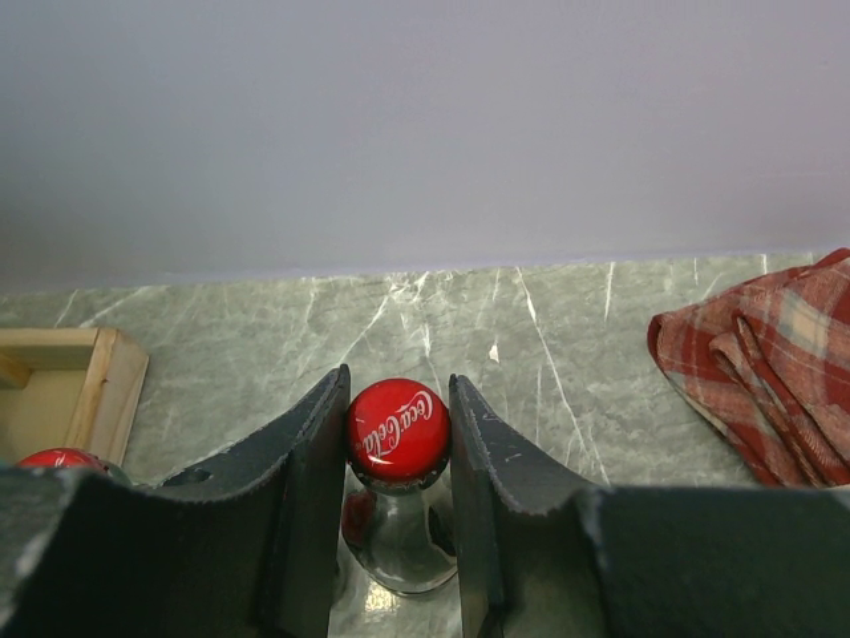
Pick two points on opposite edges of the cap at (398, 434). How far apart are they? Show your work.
Physical size ≈ 2.6 cm
Endpoints: (398, 379), (398, 483)
Apparent size = 483 - 379 = 104 px
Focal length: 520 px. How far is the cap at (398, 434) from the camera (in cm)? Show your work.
Distance from the camera = focal length * physical size / apparent size = 520 * 2.6 / 104 = 13.0 cm
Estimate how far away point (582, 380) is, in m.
0.439
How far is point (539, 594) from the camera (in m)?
0.040
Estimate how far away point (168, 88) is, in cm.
32.6
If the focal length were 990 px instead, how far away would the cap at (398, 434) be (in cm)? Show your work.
Distance from the camera = focal length * physical size / apparent size = 990 * 2.6 / 104 = 24.8 cm
